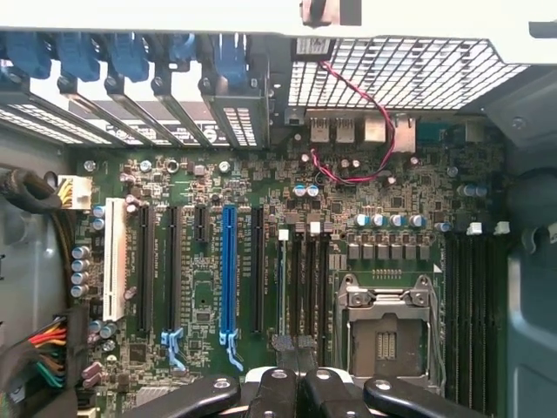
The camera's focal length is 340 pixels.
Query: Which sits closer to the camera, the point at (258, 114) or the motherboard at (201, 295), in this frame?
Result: the point at (258, 114)
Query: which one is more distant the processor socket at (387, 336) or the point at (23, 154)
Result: the processor socket at (387, 336)
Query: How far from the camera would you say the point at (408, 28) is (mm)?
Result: 106 millimeters
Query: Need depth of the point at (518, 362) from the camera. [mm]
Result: 243 millimeters
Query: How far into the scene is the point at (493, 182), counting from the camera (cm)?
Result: 25.7 centimeters
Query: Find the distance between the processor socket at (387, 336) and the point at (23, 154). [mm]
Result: 273 millimeters
